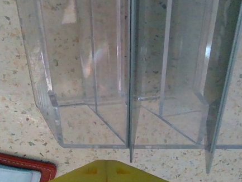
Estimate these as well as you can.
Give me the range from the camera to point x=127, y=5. 5.0 inches
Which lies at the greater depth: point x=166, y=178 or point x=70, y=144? point x=166, y=178
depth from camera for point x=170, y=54 5.7 inches
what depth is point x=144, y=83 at 5.9 inches
